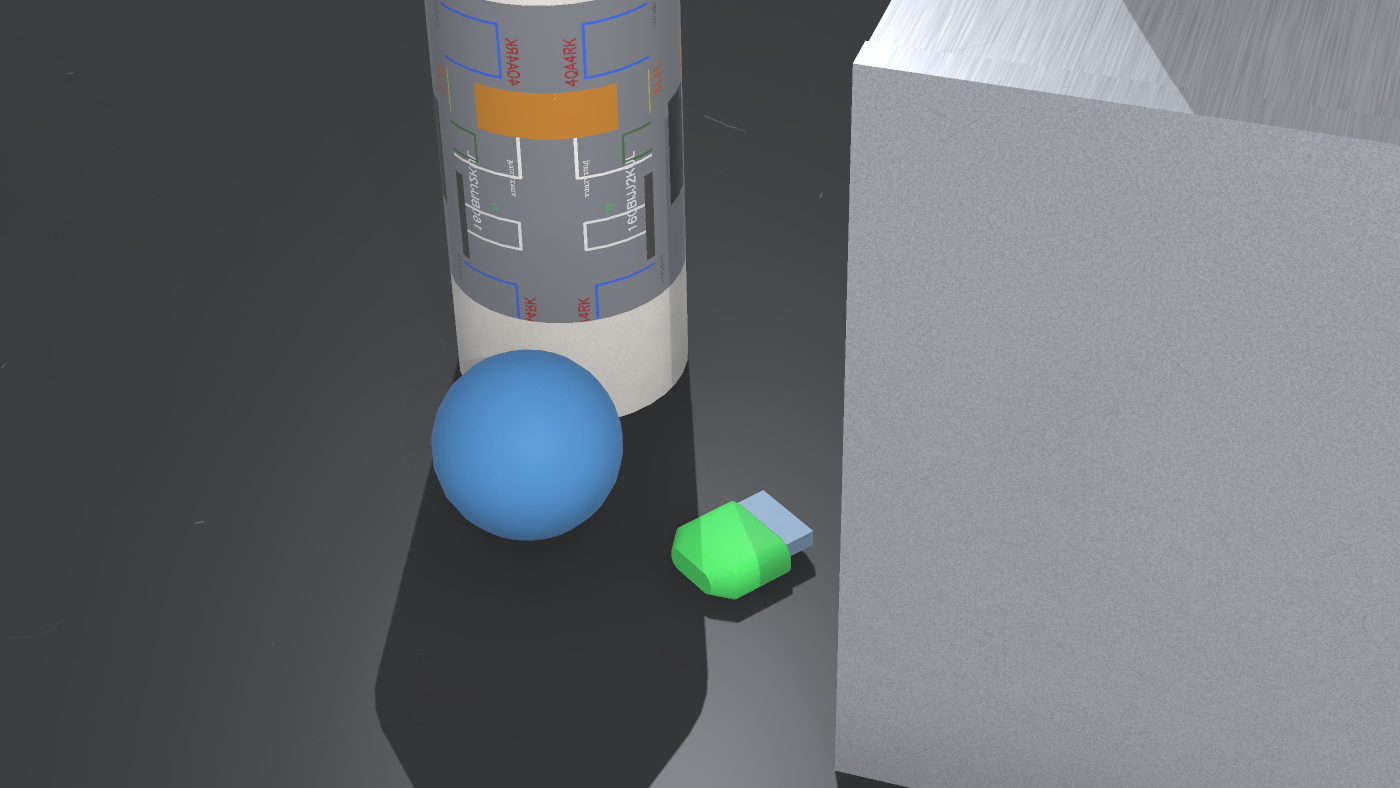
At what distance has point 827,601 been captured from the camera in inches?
27.60

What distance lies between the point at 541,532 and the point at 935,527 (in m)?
0.158

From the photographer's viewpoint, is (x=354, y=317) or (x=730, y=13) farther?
(x=730, y=13)

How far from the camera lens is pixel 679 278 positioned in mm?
766

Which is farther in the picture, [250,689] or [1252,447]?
[250,689]

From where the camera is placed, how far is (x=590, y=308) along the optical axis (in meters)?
0.742

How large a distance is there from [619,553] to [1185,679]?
0.195 metres

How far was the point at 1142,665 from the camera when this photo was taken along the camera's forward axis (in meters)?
0.591

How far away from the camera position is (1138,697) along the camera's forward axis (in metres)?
0.597

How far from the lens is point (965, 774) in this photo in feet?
2.076

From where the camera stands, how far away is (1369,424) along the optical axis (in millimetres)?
528

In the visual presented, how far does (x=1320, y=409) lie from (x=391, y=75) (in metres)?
0.507

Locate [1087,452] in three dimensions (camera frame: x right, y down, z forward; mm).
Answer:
(90, 14, 557)

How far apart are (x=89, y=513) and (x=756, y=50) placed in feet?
1.149

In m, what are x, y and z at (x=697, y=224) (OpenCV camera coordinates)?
(-0.001, -0.061, 0.860)

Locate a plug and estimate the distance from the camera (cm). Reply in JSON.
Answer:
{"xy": [739, 546], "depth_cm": 70.3}

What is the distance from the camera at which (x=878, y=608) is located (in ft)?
1.993

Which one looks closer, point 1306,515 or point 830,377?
point 1306,515
